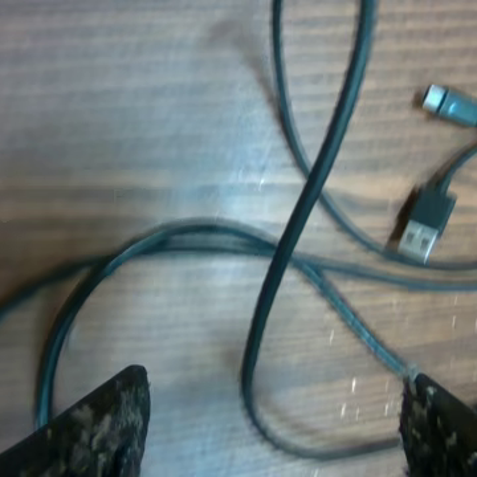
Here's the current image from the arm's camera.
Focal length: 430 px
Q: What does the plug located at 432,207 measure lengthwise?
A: Around 1.1 in, longest side.
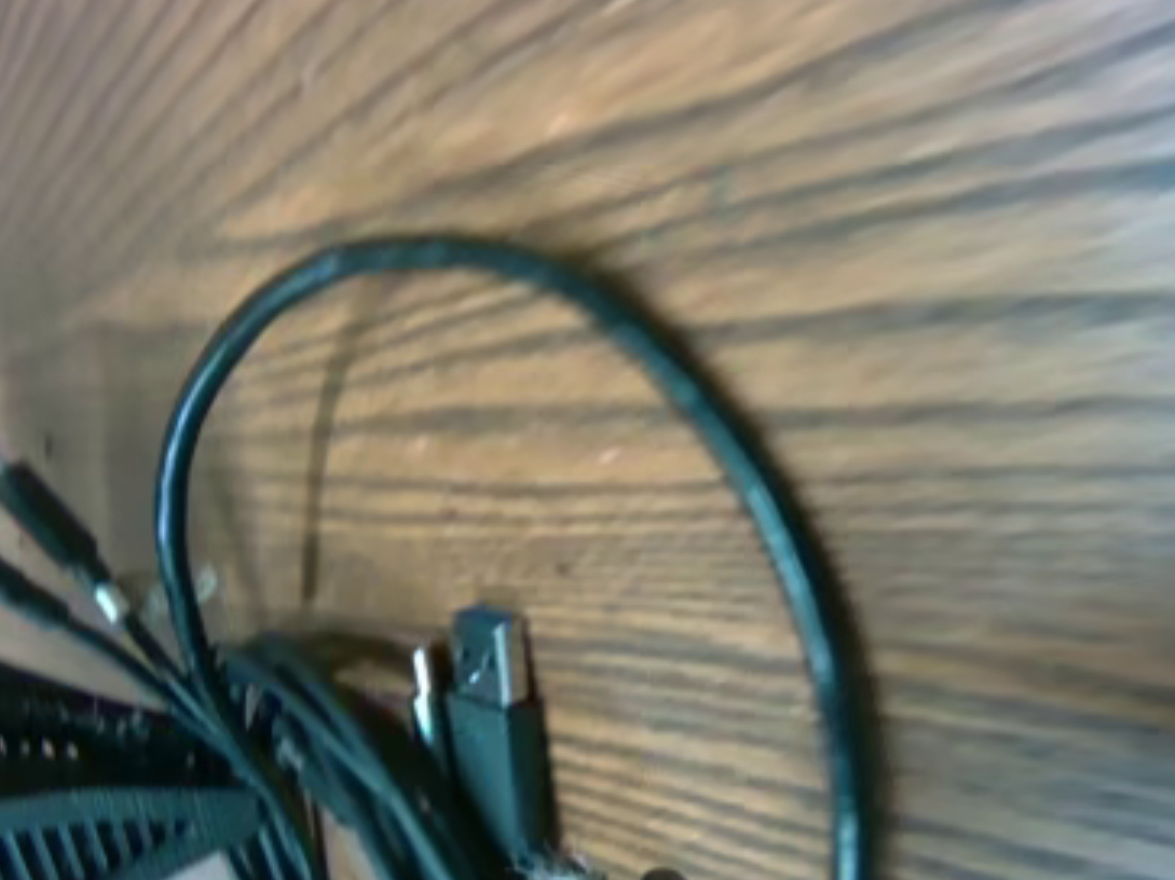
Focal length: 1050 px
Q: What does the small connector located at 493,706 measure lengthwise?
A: Around 1.6 in, longest side.
